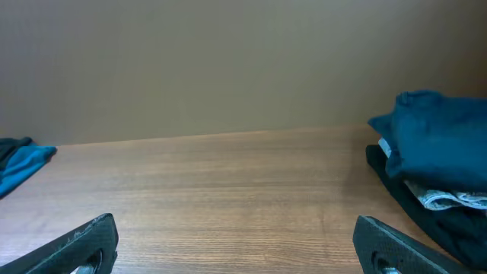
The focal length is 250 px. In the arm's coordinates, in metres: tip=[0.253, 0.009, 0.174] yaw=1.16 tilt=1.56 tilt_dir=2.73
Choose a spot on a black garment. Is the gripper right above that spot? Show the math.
Black garment: pixel (453, 225)
Where the gripper would land: below the image
Offset right in the image ≈ 0.216 m
Offset up in the image ≈ 0.130 m
Image right, in the arm's axes = (cos(yaw), sin(yaw)) = (cos(1.16), sin(1.16)) = (0.399, 0.917)
Image up, in the arm's axes = (-sin(yaw), cos(yaw)) = (-0.917, 0.399)
Move = offset right × image right + offset up × image up = 0.216 × (0.399, 0.917) + 0.130 × (-0.917, 0.399) = (-0.033, 0.250) m
Target = tip + move = (0.253, 0.009) + (-0.033, 0.250) = (0.220, 0.259) m
Distance to move = √((-0.033)² + 0.250²) = 0.252 m
Lined up (within 0.02 m)? 0.252 ≥ 0.02, so no
